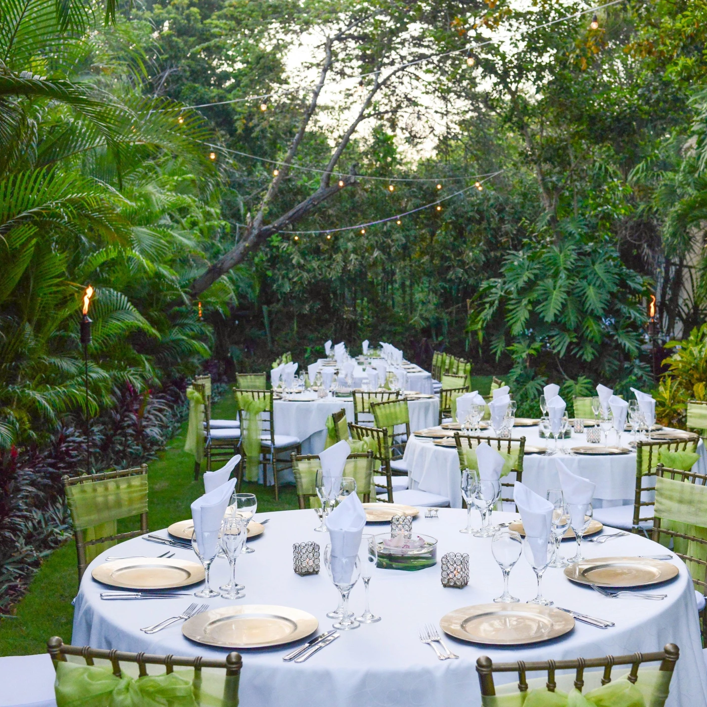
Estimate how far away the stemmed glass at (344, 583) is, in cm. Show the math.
Edge pixels: (330, 544), (342, 629)
Physical span parallel to the image plane ≈ 22.8 cm
Span in pixels = sqrt((342 - 330)^2 + (629 - 544)^2) = 86 px
Focal length ≈ 880 px
Depth = focal length * physical span / span in pixels = 880 * 22.8 / 86 = 233.3 cm
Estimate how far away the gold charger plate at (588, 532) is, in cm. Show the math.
Edge pixels: (509, 528), (603, 529)
Physical span parallel to the image plane ≈ 36.2 cm
Span in pixels = sqrt((603 - 509)^2 + (529 - 528)^2) = 94 px
Depth = focal length * physical span / span in pixels = 880 * 36.2 / 94 = 338.9 cm
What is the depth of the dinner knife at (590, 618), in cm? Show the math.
Edge pixels: (558, 609), (614, 625)
Physical span parallel to the image plane ≈ 16.0 cm
Span in pixels = sqrt((614 - 558)^2 + (625 - 609)^2) = 58 px
Depth = focal length * physical span / span in pixels = 880 * 16.0 / 58 = 242.8 cm
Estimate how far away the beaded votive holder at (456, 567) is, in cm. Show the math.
Edge pixels: (455, 552), (455, 587)
Physical span parallel to the image plane ≈ 11.0 cm
Span in pixels = 587 - 552 = 35 px
Depth = focal length * physical span / span in pixels = 880 * 11.0 / 35 = 276.6 cm
